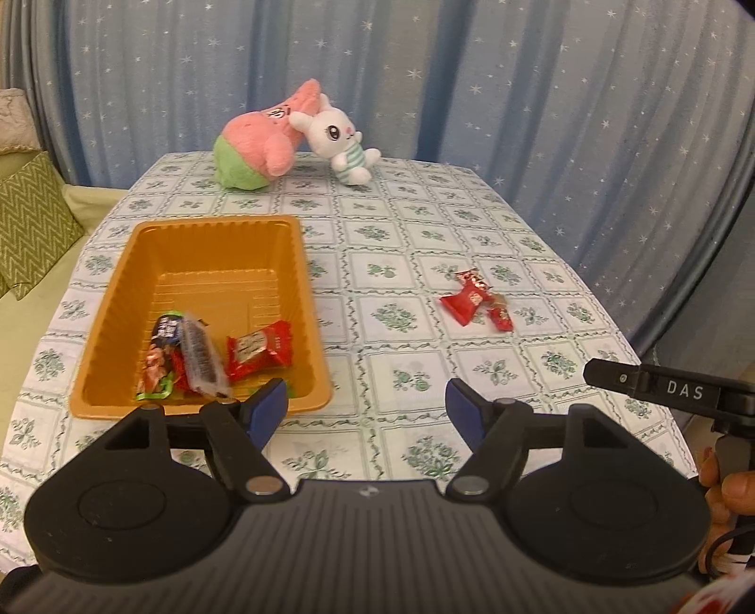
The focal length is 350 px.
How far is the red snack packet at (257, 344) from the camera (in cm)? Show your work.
True size ≈ 3.4 cm
Opposite edges: (254, 332), (264, 368)
Size in pixels = √((264 - 254)² + (368 - 332)²) = 37 px
Depth = focal length · true size / size in pixels = 350 · 3.4 / 37 = 32.2 cm
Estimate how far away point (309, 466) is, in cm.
26.7
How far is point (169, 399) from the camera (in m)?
0.27
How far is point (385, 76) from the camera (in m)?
0.73
